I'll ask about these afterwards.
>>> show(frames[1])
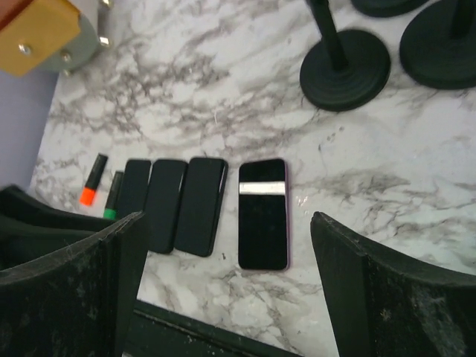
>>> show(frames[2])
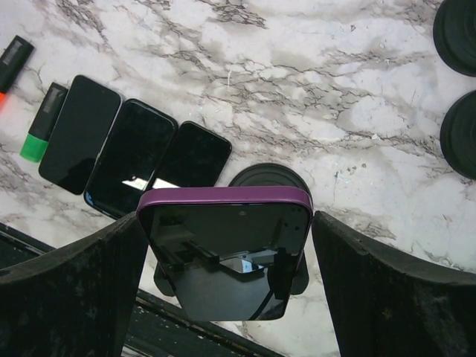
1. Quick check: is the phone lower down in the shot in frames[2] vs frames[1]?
no
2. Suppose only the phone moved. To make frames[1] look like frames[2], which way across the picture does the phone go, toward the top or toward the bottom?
toward the top
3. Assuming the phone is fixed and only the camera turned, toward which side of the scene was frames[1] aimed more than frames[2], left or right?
left
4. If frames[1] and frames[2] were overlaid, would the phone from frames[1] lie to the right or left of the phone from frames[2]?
right
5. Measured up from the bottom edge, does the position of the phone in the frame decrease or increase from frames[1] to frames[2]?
increase
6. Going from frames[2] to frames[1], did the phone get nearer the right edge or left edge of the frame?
right edge
